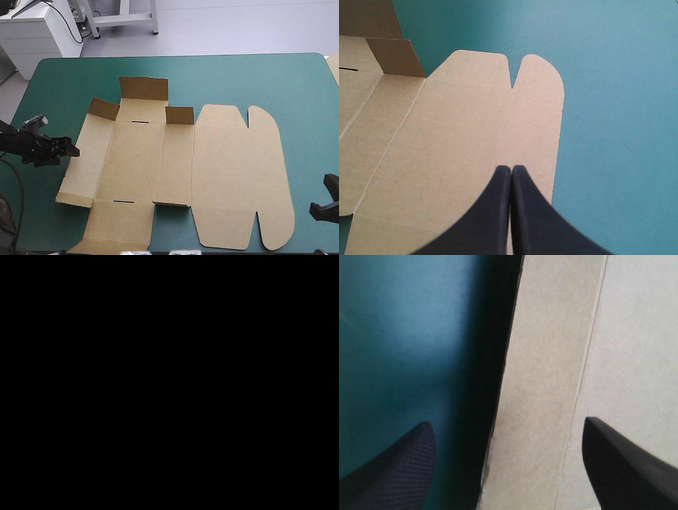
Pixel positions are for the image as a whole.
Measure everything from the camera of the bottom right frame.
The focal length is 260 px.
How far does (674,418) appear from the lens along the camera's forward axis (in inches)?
11.35

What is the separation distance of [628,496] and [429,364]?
125 millimetres

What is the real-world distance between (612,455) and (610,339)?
0.513 feet

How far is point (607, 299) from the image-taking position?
0.22 metres

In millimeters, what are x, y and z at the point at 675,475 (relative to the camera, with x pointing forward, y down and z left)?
(73, 29, -47)

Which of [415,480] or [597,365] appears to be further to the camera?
[597,365]

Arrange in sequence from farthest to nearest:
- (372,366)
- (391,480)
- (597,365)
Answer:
(597,365), (372,366), (391,480)

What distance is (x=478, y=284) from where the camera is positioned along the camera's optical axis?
0.550ft

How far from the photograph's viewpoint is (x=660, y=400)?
272 millimetres

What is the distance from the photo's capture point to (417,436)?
0.10 meters

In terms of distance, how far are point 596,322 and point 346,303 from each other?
0.577 ft

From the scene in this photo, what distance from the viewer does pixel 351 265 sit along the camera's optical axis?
0.14m

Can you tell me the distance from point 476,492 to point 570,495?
0.09 metres

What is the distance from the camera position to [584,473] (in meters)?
0.24

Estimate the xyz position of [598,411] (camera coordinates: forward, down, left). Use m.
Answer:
(0.234, 0.037, -0.082)

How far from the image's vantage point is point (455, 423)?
0.575ft
